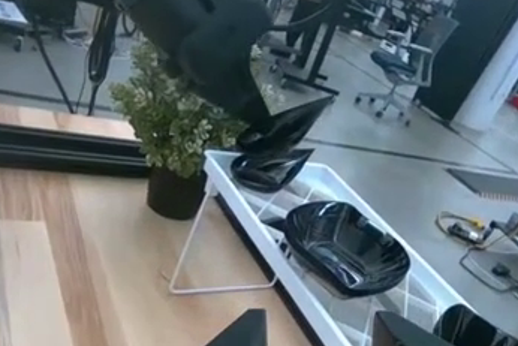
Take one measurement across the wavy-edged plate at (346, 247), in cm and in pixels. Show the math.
Real span ≈ 8.7 cm
Opposite edges: (293, 208), (394, 287)
Apparent span = sqrt((394 - 293)^2 + (287 - 208)^2) = 128 px
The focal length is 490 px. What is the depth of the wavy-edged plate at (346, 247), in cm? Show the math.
Depth = focal length * real span / apparent span = 490 * 8.7 / 128 = 33.3 cm
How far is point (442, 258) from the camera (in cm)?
285.0
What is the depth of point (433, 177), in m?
4.02
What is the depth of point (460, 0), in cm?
494.5
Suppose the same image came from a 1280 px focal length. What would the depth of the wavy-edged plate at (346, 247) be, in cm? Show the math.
Depth = focal length * real span / apparent span = 1280 * 8.7 / 128 = 87.0 cm
